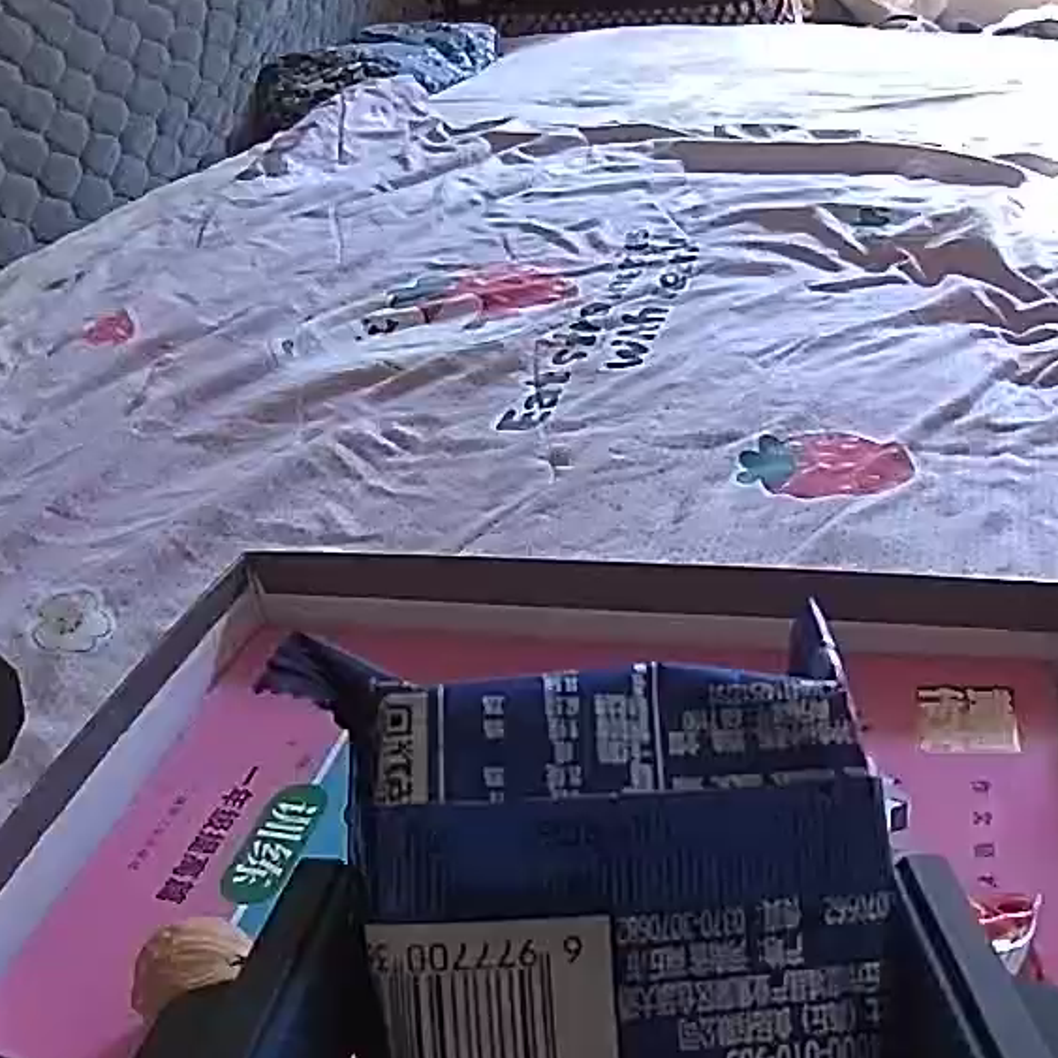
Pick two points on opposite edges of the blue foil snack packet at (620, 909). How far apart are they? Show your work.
True size ≈ 4.9 cm
Edge pixels: (369, 923), (892, 894)
Size in the image = √((892 − 369)² + (923 − 894)²) = 524 px
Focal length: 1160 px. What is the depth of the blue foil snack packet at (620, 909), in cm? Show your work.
Distance from the camera = focal length × true size / size in the image = 1160 × 4.9 / 524 = 10.8 cm
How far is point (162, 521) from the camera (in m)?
0.475
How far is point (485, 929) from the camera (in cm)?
9.9
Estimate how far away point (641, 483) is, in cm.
48.5
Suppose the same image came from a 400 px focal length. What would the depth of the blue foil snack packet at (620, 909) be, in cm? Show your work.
Distance from the camera = focal length × true size / size in the image = 400 × 4.9 / 524 = 3.7 cm
